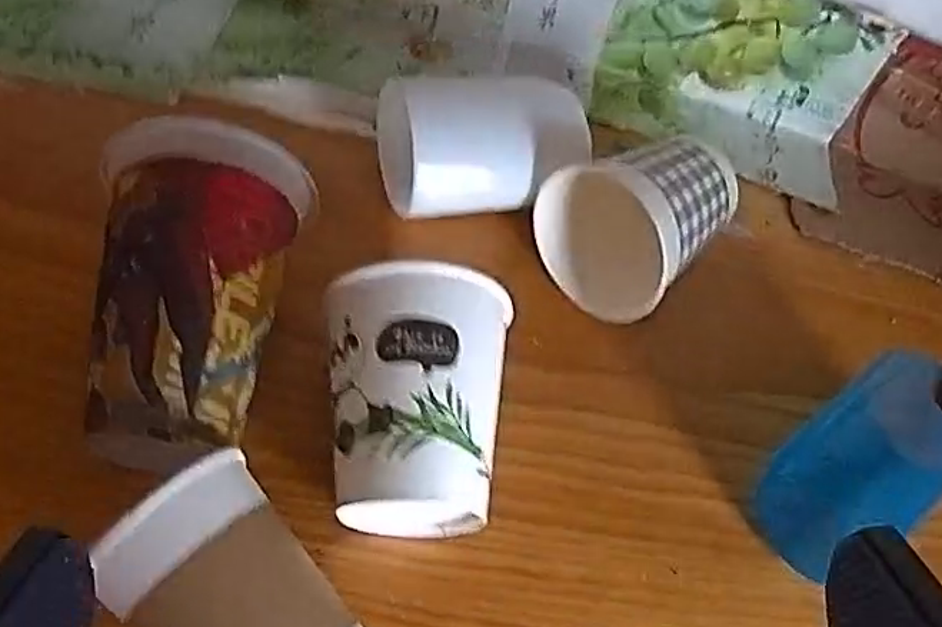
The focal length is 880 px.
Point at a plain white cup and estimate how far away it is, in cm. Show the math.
Pixel: (460, 144)
Edges: (378, 148), (591, 144)
Size in pixels = √((591 − 378)² + (148 − 144)²) = 213 px
Actual size ≈ 9.8 cm
Distance = focal length × actual size ÷ size in pixels = 880 × 9.8 ÷ 213 = 40.5 cm
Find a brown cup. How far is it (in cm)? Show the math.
Pixel: (206, 209)
Edges: (96, 288), (276, 300)
Size in pixels = √((276 − 96)² + (300 − 288)²) = 180 px
Actual size ≈ 6.5 cm
Distance = focal length × actual size ÷ size in pixels = 880 × 6.5 ÷ 180 = 31.8 cm
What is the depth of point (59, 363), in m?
0.334
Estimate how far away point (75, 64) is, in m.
0.429
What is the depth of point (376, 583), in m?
0.310
